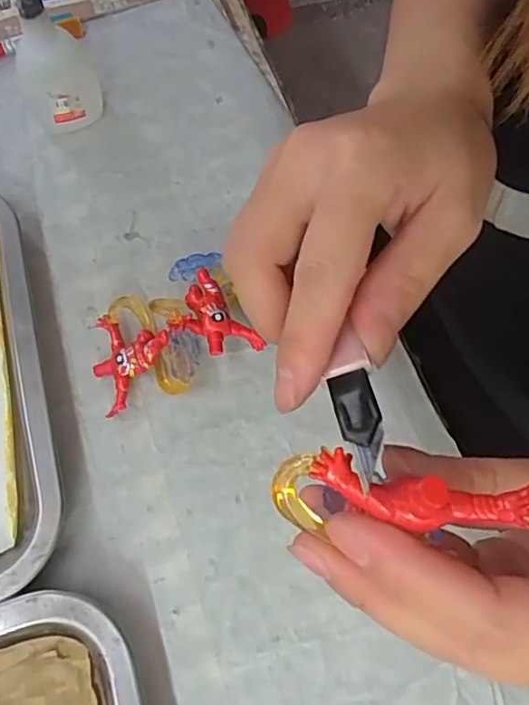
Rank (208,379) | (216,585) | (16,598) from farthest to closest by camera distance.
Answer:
(208,379) → (216,585) → (16,598)

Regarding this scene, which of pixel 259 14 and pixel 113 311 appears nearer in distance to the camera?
pixel 113 311

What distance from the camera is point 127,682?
0.770 ft

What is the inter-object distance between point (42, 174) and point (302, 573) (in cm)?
25.9

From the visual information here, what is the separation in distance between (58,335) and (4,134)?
5.72 inches

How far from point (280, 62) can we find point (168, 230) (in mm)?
1156

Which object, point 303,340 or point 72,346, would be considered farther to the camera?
point 72,346

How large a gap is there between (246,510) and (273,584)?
32 millimetres

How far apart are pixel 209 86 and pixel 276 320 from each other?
239 millimetres

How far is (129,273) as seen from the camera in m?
0.308

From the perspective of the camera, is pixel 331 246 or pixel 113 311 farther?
pixel 113 311

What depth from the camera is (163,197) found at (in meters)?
0.323

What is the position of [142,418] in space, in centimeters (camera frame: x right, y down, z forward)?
(-6.1, 3.2, 28.5)

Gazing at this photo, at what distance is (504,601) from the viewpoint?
14.0cm

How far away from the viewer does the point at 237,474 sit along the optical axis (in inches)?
11.06

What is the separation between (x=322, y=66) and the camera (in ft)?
4.337

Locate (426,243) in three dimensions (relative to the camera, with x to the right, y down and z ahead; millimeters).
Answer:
(47, -33, 170)

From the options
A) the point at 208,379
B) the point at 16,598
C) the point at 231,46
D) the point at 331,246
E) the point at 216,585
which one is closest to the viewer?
the point at 331,246

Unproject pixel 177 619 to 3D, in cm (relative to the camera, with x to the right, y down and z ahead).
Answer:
(-3.9, 11.4, 26.2)

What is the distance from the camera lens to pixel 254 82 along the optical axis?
354 mm

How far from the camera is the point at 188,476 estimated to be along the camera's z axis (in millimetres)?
279

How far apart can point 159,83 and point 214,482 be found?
0.252 meters

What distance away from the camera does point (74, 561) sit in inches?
10.47
